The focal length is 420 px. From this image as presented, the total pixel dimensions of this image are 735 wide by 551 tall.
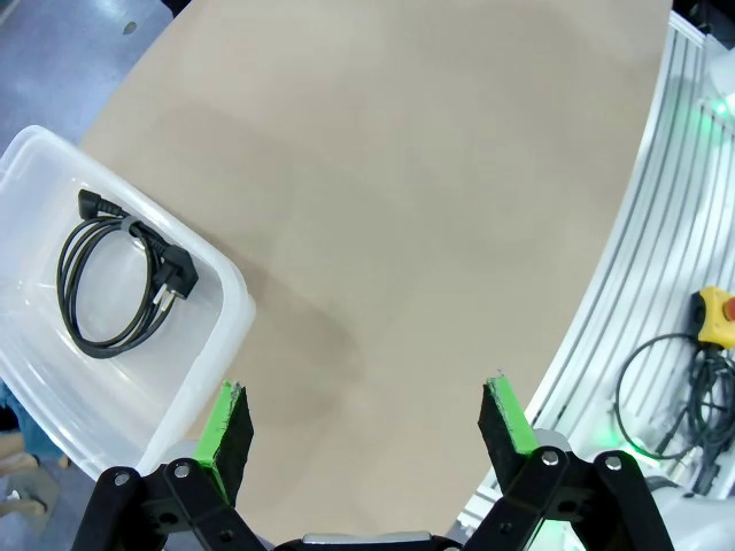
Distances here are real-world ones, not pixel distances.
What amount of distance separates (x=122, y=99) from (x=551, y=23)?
549mm

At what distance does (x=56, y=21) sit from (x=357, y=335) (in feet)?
8.39

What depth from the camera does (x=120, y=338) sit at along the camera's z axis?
34.3cm

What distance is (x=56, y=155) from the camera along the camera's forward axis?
31.8 centimetres

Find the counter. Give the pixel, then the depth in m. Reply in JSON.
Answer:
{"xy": [402, 172], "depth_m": 0.394}

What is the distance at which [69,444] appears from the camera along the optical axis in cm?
25.7

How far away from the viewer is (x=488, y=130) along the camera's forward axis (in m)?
0.40

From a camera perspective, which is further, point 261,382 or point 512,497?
point 261,382

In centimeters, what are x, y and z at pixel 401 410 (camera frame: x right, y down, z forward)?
(3.1, 11.6, 36.4)

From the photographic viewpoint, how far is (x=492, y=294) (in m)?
0.38

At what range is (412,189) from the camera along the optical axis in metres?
0.39

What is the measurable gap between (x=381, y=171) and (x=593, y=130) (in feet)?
0.80

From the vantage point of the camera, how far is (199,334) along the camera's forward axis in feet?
1.24

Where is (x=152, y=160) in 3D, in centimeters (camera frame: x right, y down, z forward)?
(-24.0, -13.6, 41.1)

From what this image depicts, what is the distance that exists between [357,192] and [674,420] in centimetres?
56.5

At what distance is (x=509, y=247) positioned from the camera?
380 millimetres

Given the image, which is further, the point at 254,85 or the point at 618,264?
the point at 618,264

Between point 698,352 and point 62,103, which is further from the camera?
point 62,103
